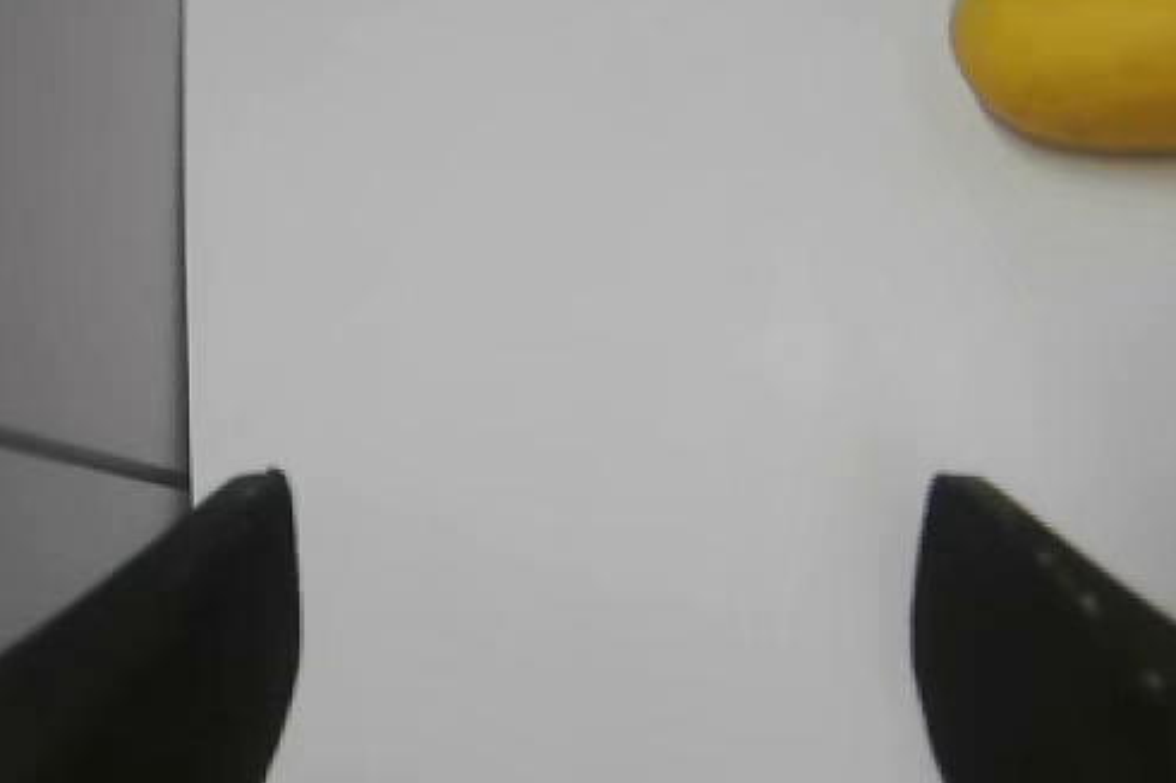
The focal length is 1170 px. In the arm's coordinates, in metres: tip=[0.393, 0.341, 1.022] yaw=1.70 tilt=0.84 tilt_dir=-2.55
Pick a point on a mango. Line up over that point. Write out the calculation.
Mango: pixel (1153, 37)
Going straight down, the gripper lands at: (988, 659)
Offset right in the picture: about 0.066 m
Offset up in the picture: about 0.157 m
Picture right, in the arm's axes = (cos(yaw), sin(yaw)) = (cos(1.70), sin(1.70)) = (-0.129, 0.992)
Picture up, in the arm's axes = (-sin(yaw), cos(yaw)) = (-0.992, -0.129)
Move = offset right * picture right + offset up * picture up = 0.066 * (-0.129, 0.992) + 0.157 * (-0.992, -0.129) = (-0.164, 0.045) m
Target = tip + move = (0.393, 0.341) + (-0.164, 0.045) = (0.229, 0.386) m
Distance to move = sqrt((-0.164)^2 + 0.045^2) = 0.170 m
Lined up already (within 0.02 m)? 0.170 >= 0.02, so no
